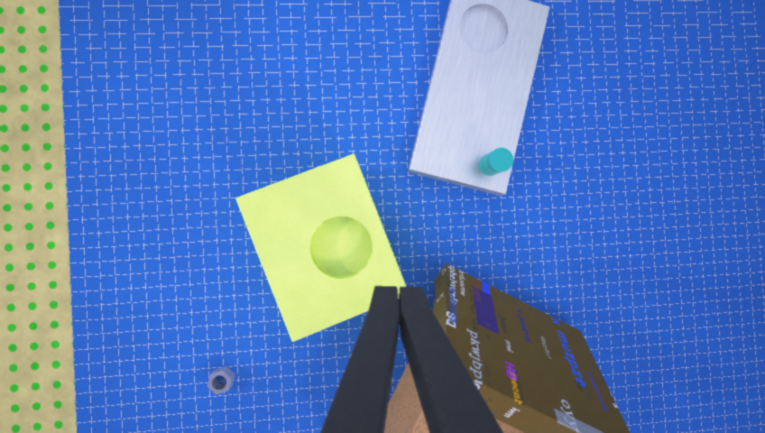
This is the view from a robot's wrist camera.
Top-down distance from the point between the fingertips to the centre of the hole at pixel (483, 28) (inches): 6.6
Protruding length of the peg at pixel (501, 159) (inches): 0.7
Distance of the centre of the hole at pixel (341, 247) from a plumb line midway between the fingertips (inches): 1.2
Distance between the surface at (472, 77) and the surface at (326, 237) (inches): 5.5
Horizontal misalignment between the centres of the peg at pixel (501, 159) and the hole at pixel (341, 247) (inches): 4.1
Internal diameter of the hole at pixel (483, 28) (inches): 1.3
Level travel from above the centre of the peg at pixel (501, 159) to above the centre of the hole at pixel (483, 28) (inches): 3.5
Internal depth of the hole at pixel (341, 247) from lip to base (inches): 0.3
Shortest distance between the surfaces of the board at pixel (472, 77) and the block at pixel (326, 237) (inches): 1.2
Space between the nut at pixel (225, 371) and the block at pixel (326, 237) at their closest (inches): 2.3
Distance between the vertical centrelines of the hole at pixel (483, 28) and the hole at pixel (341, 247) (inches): 6.4
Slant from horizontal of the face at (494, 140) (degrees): 0
